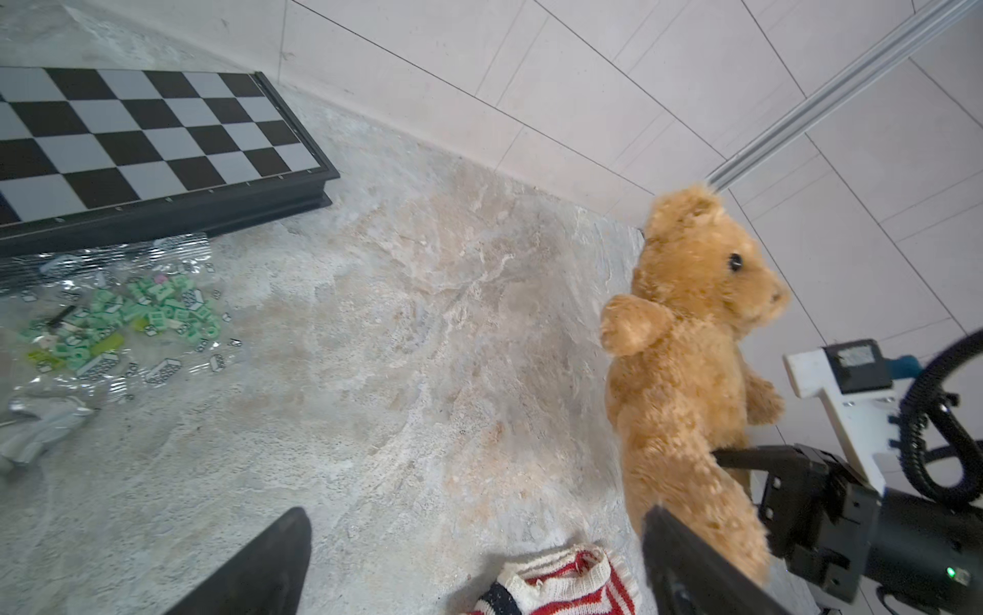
Operator: To get the golden-tan teddy bear centred in the shot as soon as possible, should the camera turn right or left?
Robot: right
Operator: After a horizontal flip of this photo, the golden-tan teddy bear would be on which side of the gripper: right or left?
Robot: left
